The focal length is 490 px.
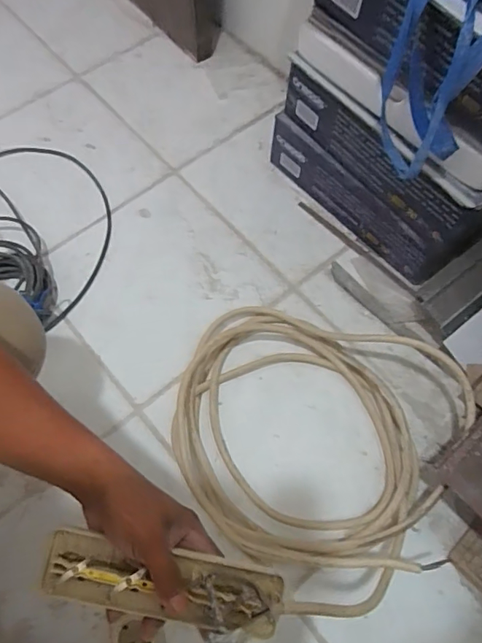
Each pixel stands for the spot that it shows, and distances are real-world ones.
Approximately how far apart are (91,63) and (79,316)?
0.60m

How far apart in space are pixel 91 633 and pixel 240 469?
0.26 metres

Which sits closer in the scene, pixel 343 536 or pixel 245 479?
pixel 343 536

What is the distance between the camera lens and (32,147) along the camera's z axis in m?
0.87

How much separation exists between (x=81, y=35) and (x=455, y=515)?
3.616 ft

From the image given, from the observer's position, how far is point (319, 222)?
83.3cm

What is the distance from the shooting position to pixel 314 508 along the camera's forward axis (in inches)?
24.18

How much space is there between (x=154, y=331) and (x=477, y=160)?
18.63 inches

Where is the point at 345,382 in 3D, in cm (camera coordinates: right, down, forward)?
(14.8, 8.9, 70.2)

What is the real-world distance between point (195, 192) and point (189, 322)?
251mm

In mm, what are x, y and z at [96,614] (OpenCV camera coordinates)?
(-173, 349, 559)

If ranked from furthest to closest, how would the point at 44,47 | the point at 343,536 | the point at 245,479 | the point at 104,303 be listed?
the point at 44,47 > the point at 104,303 > the point at 245,479 > the point at 343,536

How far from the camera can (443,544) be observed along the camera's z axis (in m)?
0.61

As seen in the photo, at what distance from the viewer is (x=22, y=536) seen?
1.943 ft

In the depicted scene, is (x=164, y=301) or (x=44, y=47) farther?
(x=44, y=47)

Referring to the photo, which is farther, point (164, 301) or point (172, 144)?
point (172, 144)

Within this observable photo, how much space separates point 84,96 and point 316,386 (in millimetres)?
708

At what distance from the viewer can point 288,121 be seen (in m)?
0.77

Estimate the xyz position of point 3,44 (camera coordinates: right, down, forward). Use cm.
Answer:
(-49.8, -57.6, 101.8)

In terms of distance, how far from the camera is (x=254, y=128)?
2.989 ft

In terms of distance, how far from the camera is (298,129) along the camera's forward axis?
0.77 metres

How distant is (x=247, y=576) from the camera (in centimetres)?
40.4

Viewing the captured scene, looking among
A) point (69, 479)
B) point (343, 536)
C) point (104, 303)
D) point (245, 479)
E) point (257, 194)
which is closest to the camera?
point (69, 479)
